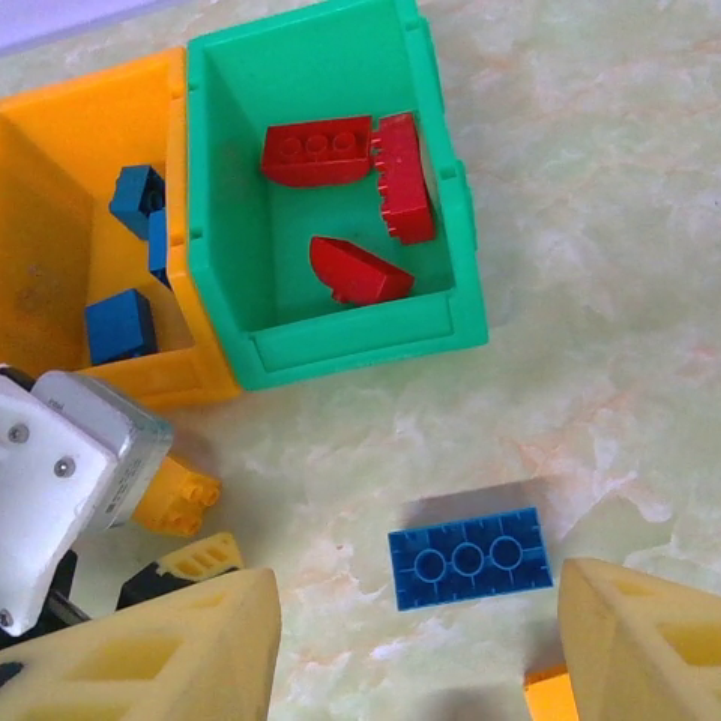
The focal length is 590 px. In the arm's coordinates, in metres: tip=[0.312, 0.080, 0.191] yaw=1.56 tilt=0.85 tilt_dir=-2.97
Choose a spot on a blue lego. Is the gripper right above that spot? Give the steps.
Blue lego: pixel (484, 556)
Where the gripper would land: (499, 597)
Offset right in the image: about -0.005 m
Offset up in the image: about 0.016 m
Image right, in the arm's axes = (cos(yaw), sin(yaw)) = (cos(1.56), sin(1.56)) = (0.011, 1.000)
Image up, in the arm's axes = (-sin(yaw), cos(yaw)) = (-1.000, 0.011)
Move = offset right * image right + offset up * image up = -0.005 * (0.011, 1.000) + 0.016 * (-1.000, 0.011) = (-0.016, -0.005) m
New position = tip + move = (0.312, 0.080) + (-0.016, -0.005) = (0.296, 0.075) m
Length of the move = sqrt((-0.016)^2 + (-0.005)^2) = 0.017 m
Lined up (within 0.02 m)? 0.017 < 0.02, so yes
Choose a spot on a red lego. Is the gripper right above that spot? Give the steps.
Red lego: pixel (361, 278)
Where the gripper would land: (499, 597)
Offset right in the image: about -0.054 m
Offset up in the image: about 0.143 m
Image right, in the arm's axes = (cos(yaw), sin(yaw)) = (cos(1.56), sin(1.56)) = (0.011, 1.000)
Image up, in the arm's axes = (-sin(yaw), cos(yaw)) = (-1.000, 0.011)
Move = offset right * image right + offset up * image up = -0.054 * (0.011, 1.000) + 0.143 * (-1.000, 0.011) = (-0.144, -0.052) m
New position = tip + move = (0.312, 0.080) + (-0.144, -0.052) = (0.168, 0.028) m
Length of the move = sqrt((-0.144)^2 + (-0.052)^2) = 0.153 m
Lined up (within 0.02 m)? 0.153 >= 0.02, so no
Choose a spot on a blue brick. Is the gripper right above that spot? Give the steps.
Blue brick: pixel (140, 187)
Where the gripper would land: (499, 597)
Offset right in the image: about -0.185 m
Offset up in the image: about 0.221 m
Image right, in the arm's axes = (cos(yaw), sin(yaw)) = (cos(1.56), sin(1.56)) = (0.011, 1.000)
Image up, in the arm's axes = (-sin(yaw), cos(yaw)) = (-1.000, 0.011)
Move = offset right * image right + offset up * image up = -0.185 * (0.011, 1.000) + 0.221 * (-1.000, 0.011) = (-0.223, -0.183) m
New position = tip + move = (0.312, 0.080) + (-0.223, -0.183) = (0.089, -0.103) m
Length of the move = sqrt((-0.223)^2 + (-0.183)^2) = 0.288 m
Lined up (within 0.02 m)? 0.288 >= 0.02, so no
